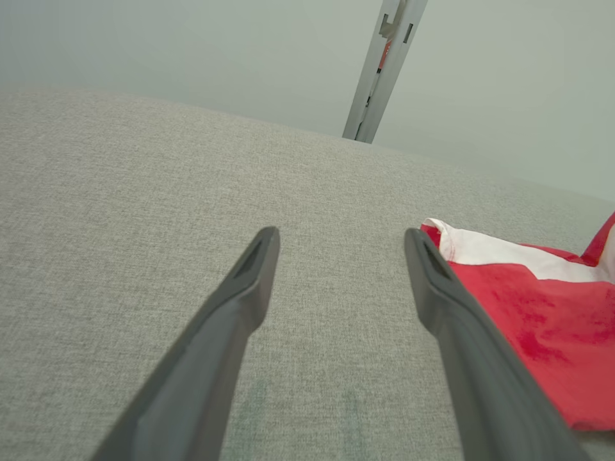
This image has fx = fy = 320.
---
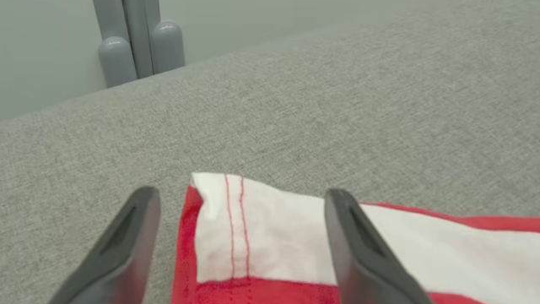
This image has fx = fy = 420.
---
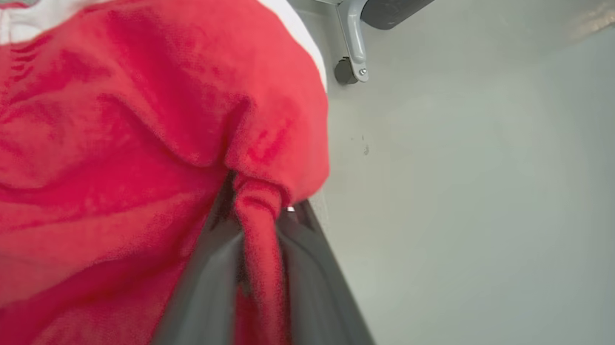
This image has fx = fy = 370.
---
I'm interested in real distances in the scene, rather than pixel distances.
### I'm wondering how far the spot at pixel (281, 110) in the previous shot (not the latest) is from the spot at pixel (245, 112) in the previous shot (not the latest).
1.9 centimeters

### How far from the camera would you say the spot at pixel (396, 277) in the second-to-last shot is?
7.7 centimeters

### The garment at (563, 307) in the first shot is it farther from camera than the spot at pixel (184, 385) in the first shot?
Yes

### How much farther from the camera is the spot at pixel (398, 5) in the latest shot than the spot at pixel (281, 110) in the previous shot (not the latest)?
79.8 centimeters

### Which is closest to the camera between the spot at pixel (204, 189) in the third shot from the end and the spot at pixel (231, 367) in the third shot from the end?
The spot at pixel (231, 367) in the third shot from the end

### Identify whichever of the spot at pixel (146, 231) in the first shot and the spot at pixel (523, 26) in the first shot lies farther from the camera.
The spot at pixel (523, 26) in the first shot

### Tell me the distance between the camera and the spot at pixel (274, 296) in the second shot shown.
12.0 centimeters

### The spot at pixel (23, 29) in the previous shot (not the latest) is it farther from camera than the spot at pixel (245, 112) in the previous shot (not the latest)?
Yes

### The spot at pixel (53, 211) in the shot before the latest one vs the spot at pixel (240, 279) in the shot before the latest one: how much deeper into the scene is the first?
3.4 centimeters

